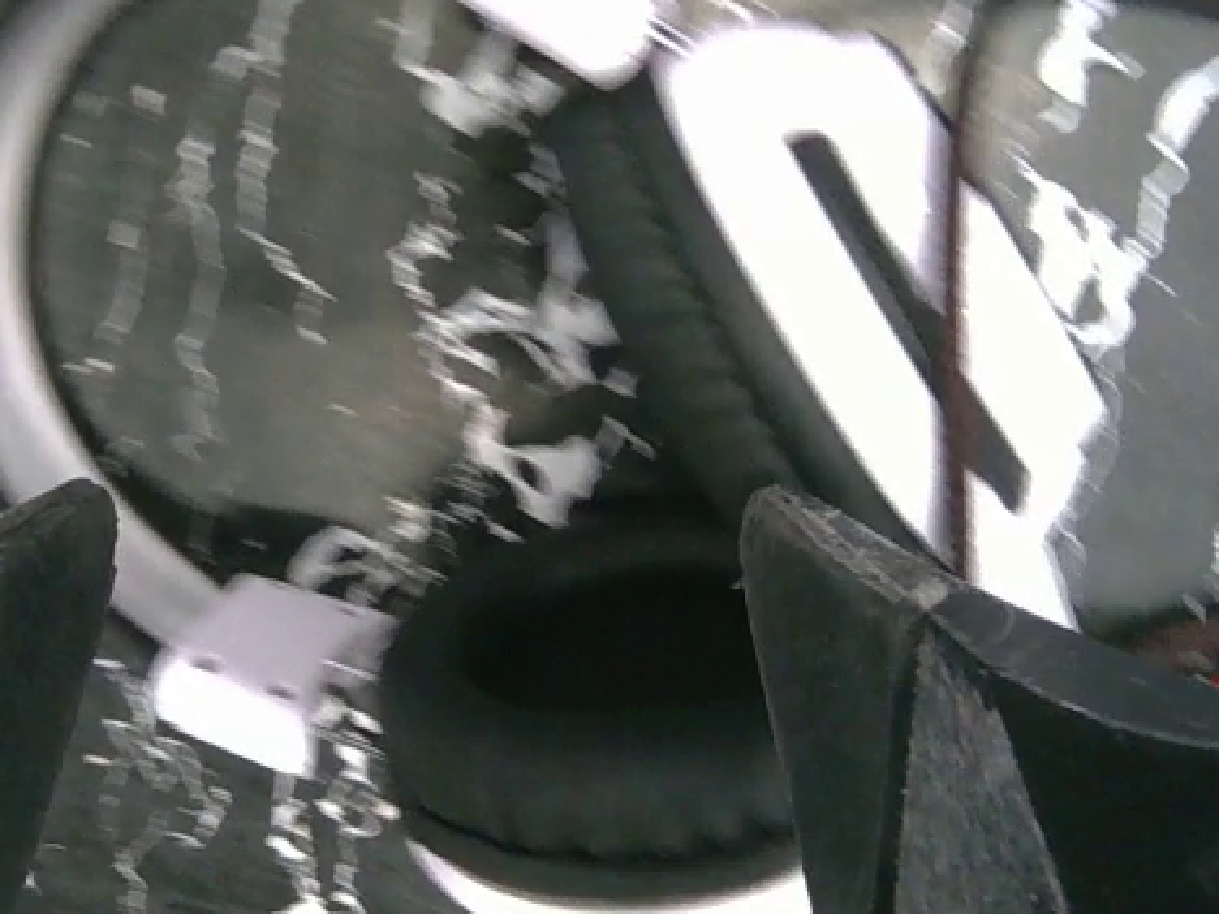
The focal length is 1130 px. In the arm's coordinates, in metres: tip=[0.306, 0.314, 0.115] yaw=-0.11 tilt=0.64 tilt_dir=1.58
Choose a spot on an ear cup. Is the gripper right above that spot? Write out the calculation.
Ear cup: at (728, 397)
Going straight down, the gripper lands at: (480, 351)
Error right in the image: about 0.041 m
Error up in the image: about 0.015 m (measured parallel to the ground, though from here the point appears below the landing spot)
Image right, in the arm's axes = (cos(yaw), sin(yaw)) = (cos(-0.11), sin(-0.11)) = (0.994, -0.110)
Image up, in the arm's axes = (-sin(yaw), cos(yaw)) = (0.110, 0.994)
Move = error right * image right + error up * image up = 0.041 * (0.994, -0.110) + 0.015 * (0.110, 0.994) = (0.042, 0.010) m
Target = tip + move = (0.306, 0.314) + (0.042, 0.010) = (0.348, 0.324) m
Distance to move = sqrt(0.042^2 + 0.010^2) = 0.043 m
Lined up (within 0.02 m)? 0.043 >= 0.02, so no
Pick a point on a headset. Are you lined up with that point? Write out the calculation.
Headset: at (782, 209)
Going straight down, the gripper lands at: (480, 351)
Error right in the image: about 0.047 m
Error up in the image: about 0.038 m
Image right, in the arm's axes = (cos(yaw), sin(yaw)) = (cos(-0.11), sin(-0.11)) = (0.994, -0.110)
Image up, in the arm's axes = (-sin(yaw), cos(yaw)) = (0.110, 0.994)
Move = error right * image right + error up * image up = 0.047 * (0.994, -0.110) + 0.038 * (0.110, 0.994) = (0.051, 0.033) m
Target = tip + move = (0.306, 0.314) + (0.051, 0.033) = (0.357, 0.347) m
Distance to move = sqrt(0.051^2 + 0.033^2) = 0.061 m
Lined up (within 0.02 m)? 0.061 >= 0.02, so no
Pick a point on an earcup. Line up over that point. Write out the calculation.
Earcup: at (545, 782)
Going straight down, the gripper lands at: (480, 351)
Error right in the image: about 0.017 m
Error up in the image: about -0.045 m
Image right, in the arm's axes = (cos(yaw), sin(yaw)) = (cos(-0.11), sin(-0.11)) = (0.994, -0.110)
Image up, in the arm's axes = (-sin(yaw), cos(yaw)) = (0.110, 0.994)
Move = error right * image right + error up * image up = 0.017 * (0.994, -0.110) + (-0.045) * (0.110, 0.994) = (0.012, -0.047) m
Target = tip + move = (0.306, 0.314) + (0.012, -0.047) = (0.318, 0.267) m
Distance to move = sqrt(0.012^2 + (-0.047)^2) = 0.049 m
Lined up before the move (within 0.02 m)? 0.049 >= 0.02, so no
